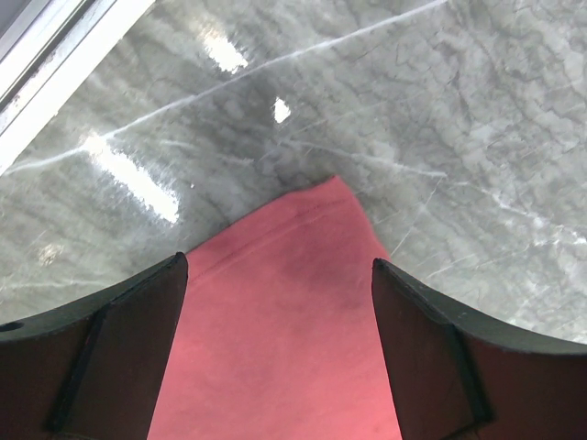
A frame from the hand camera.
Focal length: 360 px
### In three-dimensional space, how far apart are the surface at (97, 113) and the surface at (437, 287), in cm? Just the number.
21.1

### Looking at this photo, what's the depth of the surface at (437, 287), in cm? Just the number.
22.2

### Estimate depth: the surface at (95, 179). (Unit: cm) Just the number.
17.6

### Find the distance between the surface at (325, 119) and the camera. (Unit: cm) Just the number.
18.0

